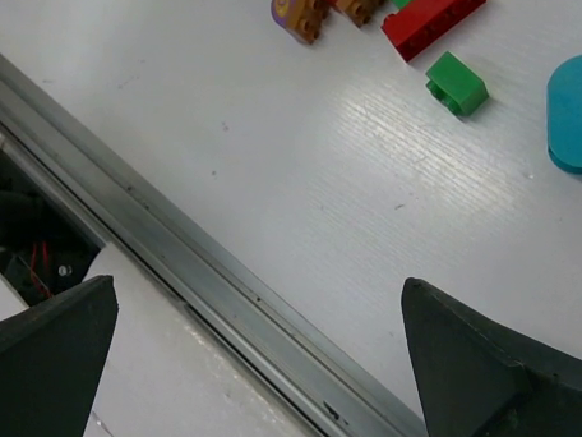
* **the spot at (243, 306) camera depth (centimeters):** 41.6
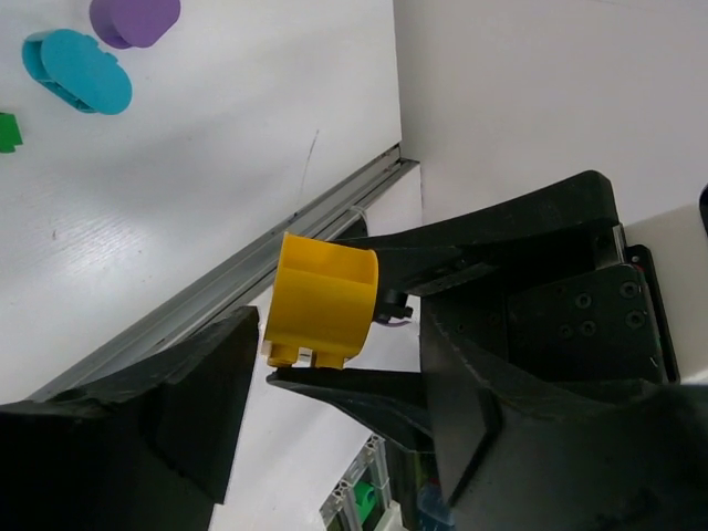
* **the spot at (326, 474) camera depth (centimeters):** 81.0
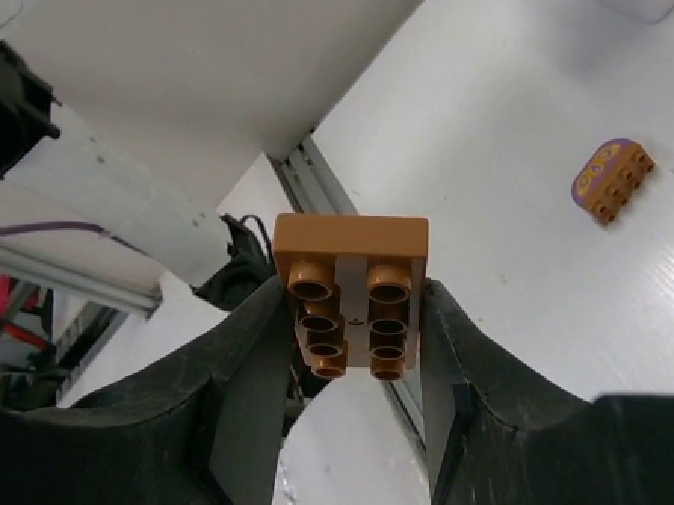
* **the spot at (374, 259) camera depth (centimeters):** 12.1
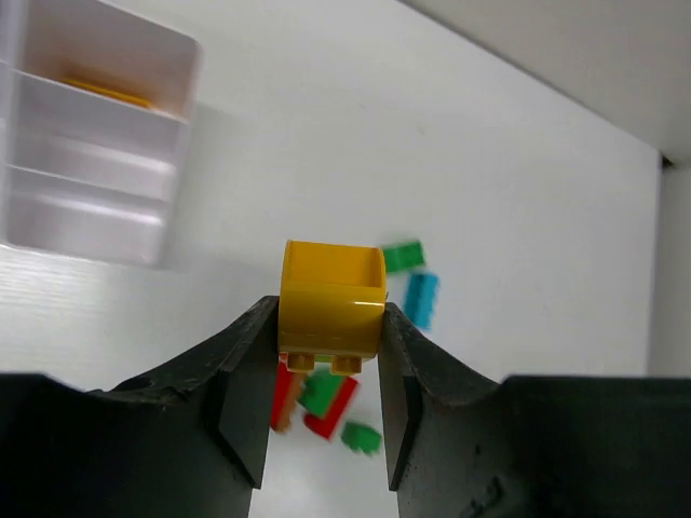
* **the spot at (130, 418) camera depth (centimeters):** 4.6
